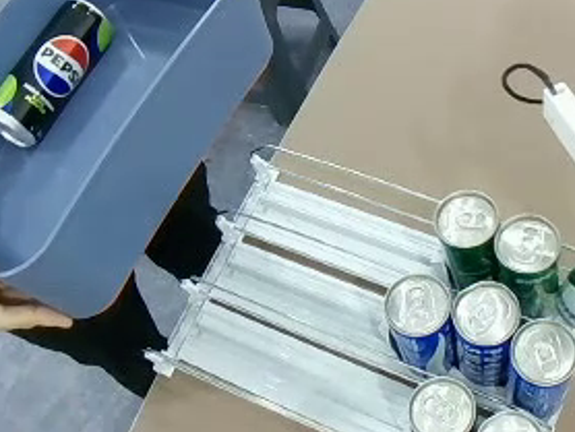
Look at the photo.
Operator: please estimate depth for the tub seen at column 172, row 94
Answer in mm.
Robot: about 530 mm
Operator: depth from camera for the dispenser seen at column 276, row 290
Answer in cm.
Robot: about 73.6 cm
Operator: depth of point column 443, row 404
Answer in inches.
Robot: about 20.9 in
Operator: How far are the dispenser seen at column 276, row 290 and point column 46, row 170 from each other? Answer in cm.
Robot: about 25.6 cm
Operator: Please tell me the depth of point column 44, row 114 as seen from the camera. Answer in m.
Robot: about 0.599 m
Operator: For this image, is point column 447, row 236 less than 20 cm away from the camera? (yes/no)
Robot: no
